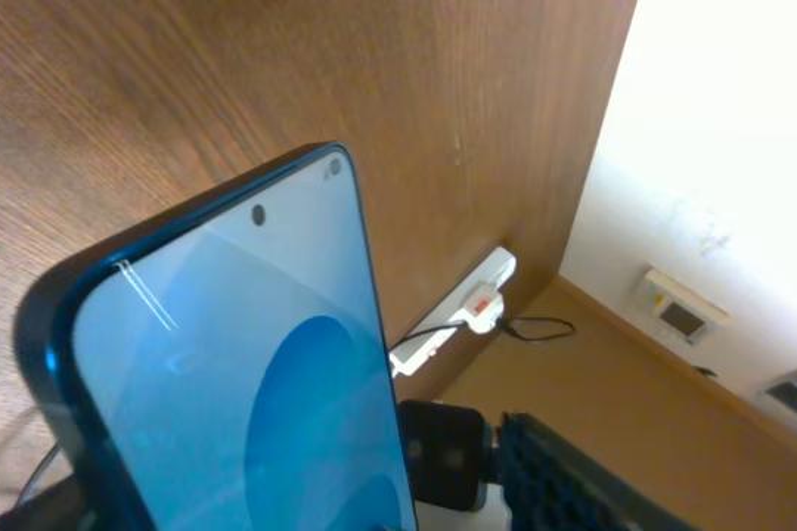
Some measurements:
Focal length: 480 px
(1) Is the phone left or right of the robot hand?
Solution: left
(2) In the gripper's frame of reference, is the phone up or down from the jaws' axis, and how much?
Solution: up: 3 cm
